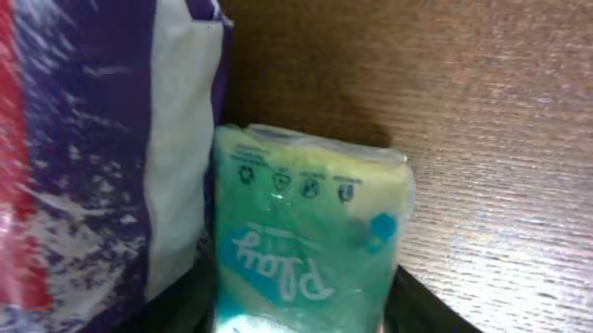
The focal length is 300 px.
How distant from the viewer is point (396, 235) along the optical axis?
0.072 meters

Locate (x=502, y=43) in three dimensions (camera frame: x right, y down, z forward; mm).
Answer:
(55, -32, 78)

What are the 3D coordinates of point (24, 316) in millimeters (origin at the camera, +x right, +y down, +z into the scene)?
(-47, 27, 52)

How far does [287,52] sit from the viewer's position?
3.58 inches

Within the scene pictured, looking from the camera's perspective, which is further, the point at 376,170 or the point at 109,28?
the point at 376,170

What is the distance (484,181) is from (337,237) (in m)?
0.051

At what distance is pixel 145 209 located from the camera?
0.206ft

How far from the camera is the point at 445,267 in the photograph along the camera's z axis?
99 millimetres

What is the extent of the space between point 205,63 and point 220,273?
2.19 inches

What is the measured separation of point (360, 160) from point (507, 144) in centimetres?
4.7

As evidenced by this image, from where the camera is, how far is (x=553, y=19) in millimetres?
74

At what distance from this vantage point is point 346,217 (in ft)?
0.230

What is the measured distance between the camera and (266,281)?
79 mm

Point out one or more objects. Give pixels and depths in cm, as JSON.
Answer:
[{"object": "purple-and-red packet", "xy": [94, 139], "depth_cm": 5.1}, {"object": "small teal tissue pack", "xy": [311, 222], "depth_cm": 7.2}]

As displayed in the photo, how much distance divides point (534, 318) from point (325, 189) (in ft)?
0.290

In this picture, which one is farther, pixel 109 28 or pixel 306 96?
pixel 306 96

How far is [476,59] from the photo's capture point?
3.17 inches
